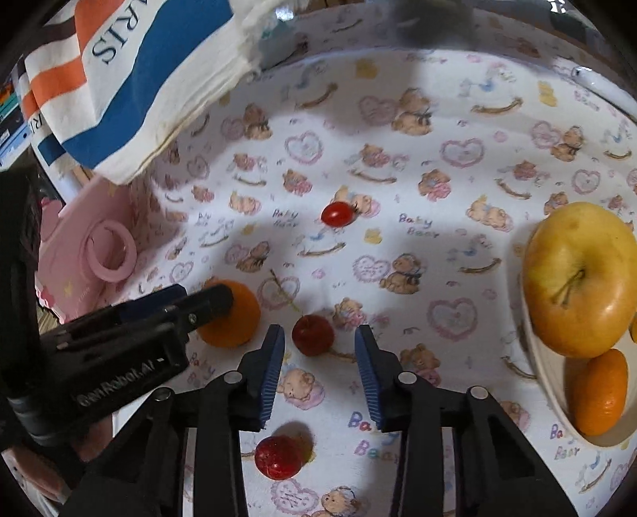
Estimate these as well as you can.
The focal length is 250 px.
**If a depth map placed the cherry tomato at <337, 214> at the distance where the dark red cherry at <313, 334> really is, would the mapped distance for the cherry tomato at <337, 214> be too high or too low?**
too low

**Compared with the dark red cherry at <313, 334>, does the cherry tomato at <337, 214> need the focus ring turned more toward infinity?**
yes

